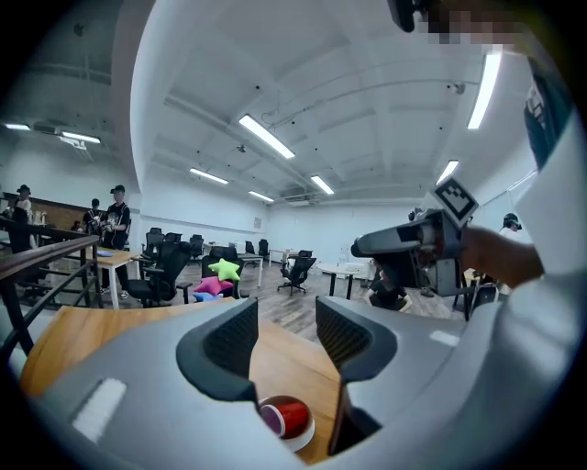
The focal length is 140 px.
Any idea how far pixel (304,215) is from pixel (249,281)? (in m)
Somewhere around 3.76 m.
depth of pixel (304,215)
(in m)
Somewhere near 6.15 m.
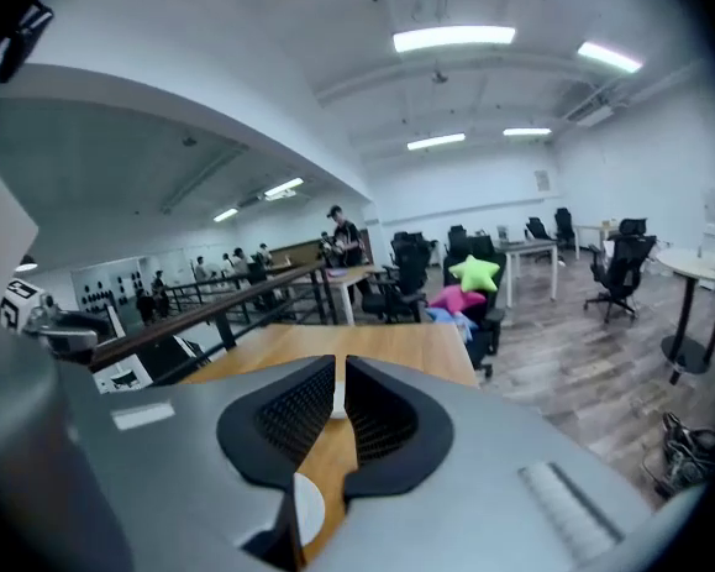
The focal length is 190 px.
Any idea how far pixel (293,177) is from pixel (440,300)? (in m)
Somewhere around 5.29 m.
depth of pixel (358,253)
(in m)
Somewhere near 2.87 m.
